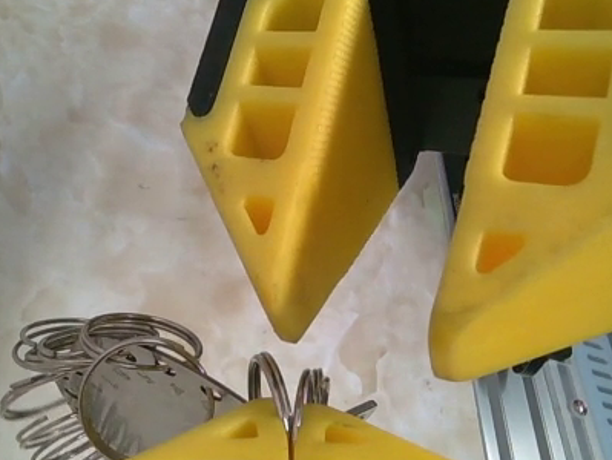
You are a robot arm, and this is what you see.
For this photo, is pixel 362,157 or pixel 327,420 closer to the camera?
Pixel 327,420.
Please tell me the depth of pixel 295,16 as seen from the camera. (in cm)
10.5 centimeters.
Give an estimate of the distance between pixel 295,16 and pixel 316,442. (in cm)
7.1 centimeters.
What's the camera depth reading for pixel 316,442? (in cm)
7.9 centimeters.
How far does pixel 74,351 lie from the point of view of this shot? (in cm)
25.8 centimeters.
